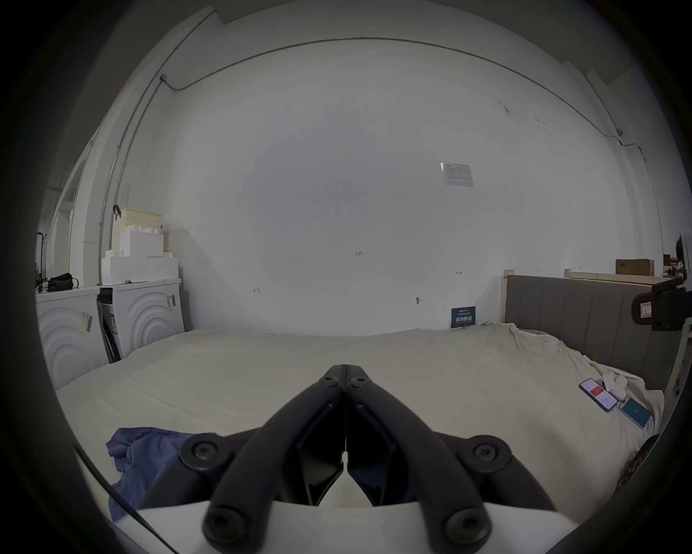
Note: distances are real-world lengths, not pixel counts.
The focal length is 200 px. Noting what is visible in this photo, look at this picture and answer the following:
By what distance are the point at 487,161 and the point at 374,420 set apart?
1.642m

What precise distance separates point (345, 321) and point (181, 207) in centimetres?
155.4

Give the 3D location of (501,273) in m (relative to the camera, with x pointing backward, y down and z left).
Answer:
(-1.092, -0.025, -1.019)

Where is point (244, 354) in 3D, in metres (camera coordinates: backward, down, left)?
(-0.793, 0.342, 0.453)

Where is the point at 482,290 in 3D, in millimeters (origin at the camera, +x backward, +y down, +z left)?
(-1109, 79, -856)

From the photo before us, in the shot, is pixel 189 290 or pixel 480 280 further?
pixel 189 290

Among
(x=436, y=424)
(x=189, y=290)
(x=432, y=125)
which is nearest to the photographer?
(x=436, y=424)

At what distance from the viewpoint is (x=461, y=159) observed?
107.3cm

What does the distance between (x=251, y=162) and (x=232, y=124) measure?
505 mm

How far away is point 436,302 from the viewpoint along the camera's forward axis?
44.64 inches

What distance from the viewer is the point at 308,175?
114.7 cm

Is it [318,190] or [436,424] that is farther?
[318,190]

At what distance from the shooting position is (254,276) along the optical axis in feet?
3.928

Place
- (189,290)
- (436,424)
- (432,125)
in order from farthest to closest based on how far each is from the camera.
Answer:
1. (189,290)
2. (432,125)
3. (436,424)

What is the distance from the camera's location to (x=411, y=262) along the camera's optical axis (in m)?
1.134

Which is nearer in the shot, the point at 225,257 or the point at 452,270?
the point at 452,270

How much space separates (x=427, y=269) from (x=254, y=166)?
131.3cm

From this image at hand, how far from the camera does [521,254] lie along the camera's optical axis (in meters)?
1.071

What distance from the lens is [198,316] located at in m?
1.244

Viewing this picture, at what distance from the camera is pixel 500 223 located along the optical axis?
1.076 m

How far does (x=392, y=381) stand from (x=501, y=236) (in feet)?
3.825

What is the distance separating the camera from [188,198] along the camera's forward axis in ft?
3.986

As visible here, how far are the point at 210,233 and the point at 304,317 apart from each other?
893 mm
